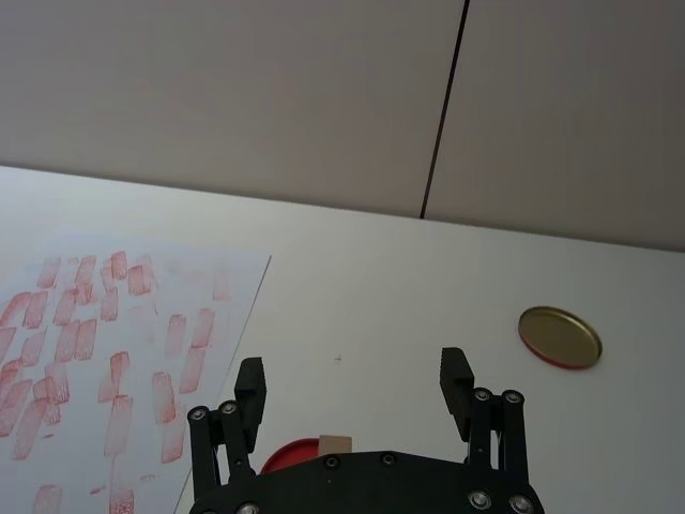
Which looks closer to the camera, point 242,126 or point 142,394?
point 142,394

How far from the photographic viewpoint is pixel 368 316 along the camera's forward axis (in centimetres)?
35.3

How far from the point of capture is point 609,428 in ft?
0.956

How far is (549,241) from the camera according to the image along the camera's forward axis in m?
0.444

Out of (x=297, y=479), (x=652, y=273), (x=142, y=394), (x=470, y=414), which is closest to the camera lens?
(x=297, y=479)

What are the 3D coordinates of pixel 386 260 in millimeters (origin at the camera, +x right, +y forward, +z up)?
(42, 406, -3)

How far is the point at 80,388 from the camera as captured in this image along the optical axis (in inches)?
11.20

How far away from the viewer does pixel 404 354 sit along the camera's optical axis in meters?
0.327

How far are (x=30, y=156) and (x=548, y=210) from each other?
1.909 feet

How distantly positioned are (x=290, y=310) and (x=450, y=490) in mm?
261

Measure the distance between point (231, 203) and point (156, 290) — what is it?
0.140 m

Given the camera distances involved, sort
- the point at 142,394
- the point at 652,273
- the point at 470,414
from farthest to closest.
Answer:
1. the point at 652,273
2. the point at 142,394
3. the point at 470,414

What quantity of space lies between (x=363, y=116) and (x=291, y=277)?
0.170m

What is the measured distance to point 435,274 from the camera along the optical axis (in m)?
0.395

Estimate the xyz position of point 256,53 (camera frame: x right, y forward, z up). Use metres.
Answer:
(-0.079, 0.383, 0.187)

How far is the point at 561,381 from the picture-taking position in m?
0.318

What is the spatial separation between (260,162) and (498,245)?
264 millimetres

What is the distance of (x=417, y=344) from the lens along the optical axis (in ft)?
1.099

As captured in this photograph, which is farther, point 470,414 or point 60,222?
point 60,222

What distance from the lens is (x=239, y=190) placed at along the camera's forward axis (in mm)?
474

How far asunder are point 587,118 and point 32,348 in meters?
0.491

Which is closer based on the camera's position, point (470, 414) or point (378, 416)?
point (470, 414)

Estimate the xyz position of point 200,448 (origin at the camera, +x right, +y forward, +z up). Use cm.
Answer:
(-4.6, 13.7, -6.2)
